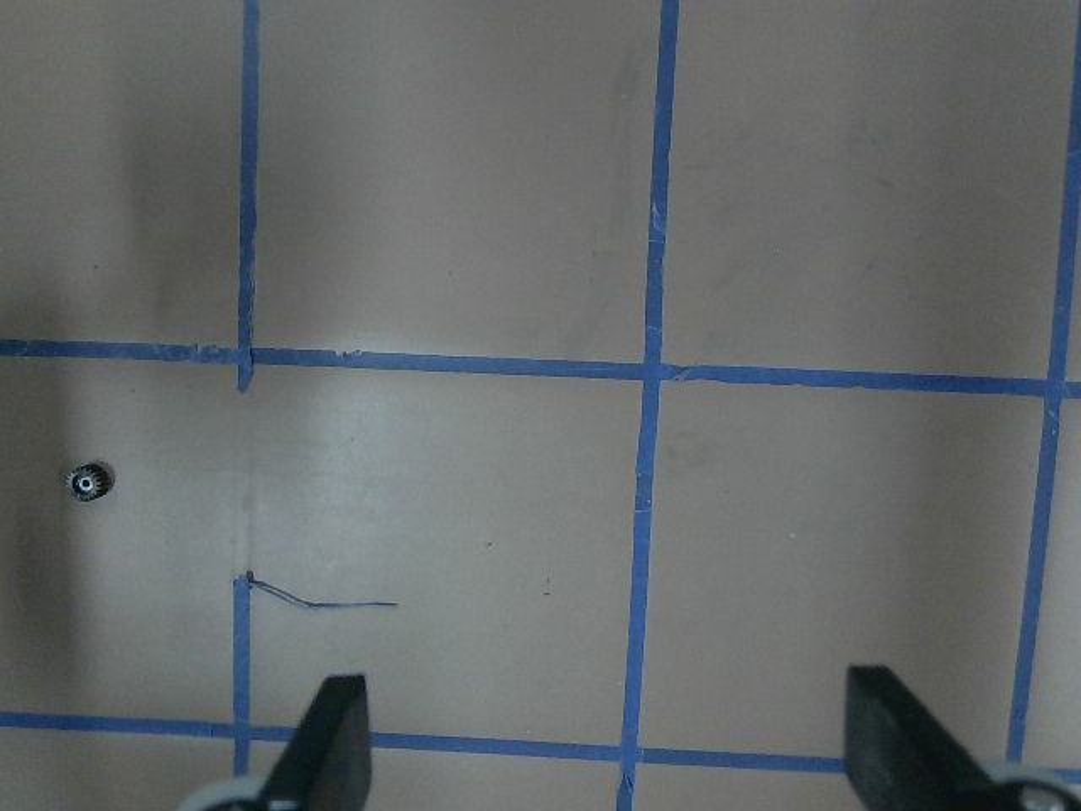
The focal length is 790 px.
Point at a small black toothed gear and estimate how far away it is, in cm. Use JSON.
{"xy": [92, 480], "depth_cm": 48.1}
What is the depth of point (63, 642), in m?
0.497
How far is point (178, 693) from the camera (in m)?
0.498
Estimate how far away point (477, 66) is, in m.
0.459
